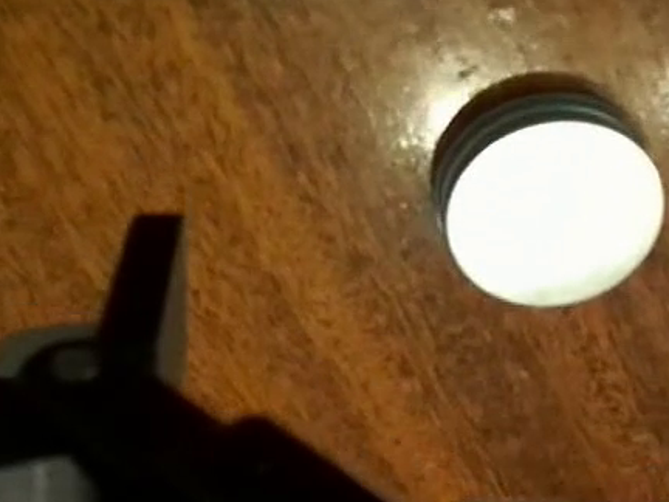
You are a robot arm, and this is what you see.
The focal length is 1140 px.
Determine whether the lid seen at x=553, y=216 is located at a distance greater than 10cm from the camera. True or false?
True
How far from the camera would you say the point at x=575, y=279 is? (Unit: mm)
About 227mm
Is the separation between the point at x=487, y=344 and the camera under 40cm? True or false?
True
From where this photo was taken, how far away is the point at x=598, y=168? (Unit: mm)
About 214mm
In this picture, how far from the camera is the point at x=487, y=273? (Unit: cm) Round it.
About 23cm
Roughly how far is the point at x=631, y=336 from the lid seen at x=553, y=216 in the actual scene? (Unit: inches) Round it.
About 2in
